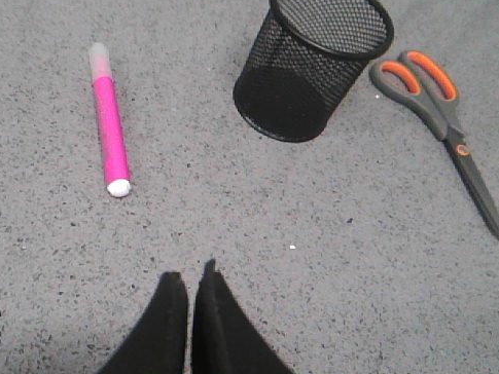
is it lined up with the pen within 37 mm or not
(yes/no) No
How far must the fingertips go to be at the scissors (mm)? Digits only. 418
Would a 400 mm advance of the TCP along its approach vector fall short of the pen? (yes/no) No
